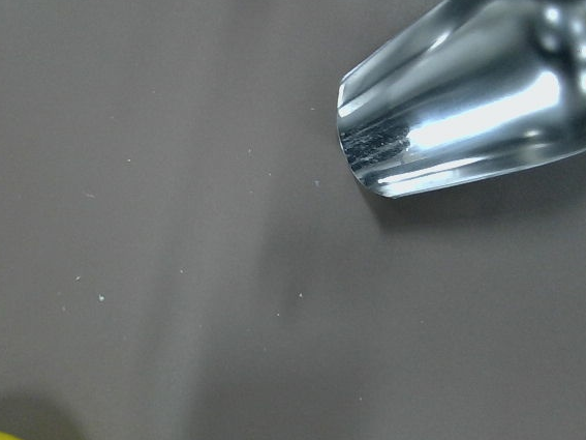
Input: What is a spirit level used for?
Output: It is used to check whether a surface is level or upright.
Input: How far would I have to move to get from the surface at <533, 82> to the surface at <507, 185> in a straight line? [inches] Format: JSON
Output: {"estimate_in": 2.1}
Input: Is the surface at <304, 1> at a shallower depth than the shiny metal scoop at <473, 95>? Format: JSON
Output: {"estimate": false}
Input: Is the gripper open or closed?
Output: It isn't possible to tell from this photo, because no clear pair of gripper fingers is in view.
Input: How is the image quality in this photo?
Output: Dim and slightly grainy, with bright reflections.
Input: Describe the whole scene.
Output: A shiny, curved metal piece reaches in from the upper right over a plain grey surface dotted with small pale specks. A bit of something yellow shows at the bottom left corner, and the rest of the surface is empty.
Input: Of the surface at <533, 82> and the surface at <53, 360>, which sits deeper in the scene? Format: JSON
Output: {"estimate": "surface at <53, 360>"}
